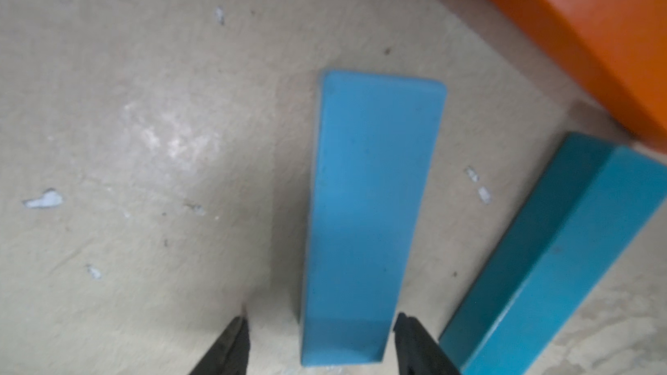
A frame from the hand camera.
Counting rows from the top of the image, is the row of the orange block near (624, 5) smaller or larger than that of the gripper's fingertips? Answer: smaller
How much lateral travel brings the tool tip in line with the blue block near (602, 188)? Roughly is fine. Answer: right: 7 cm
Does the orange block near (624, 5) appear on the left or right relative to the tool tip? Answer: right
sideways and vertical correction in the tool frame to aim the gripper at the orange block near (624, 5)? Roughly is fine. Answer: right: 6 cm / up: 9 cm
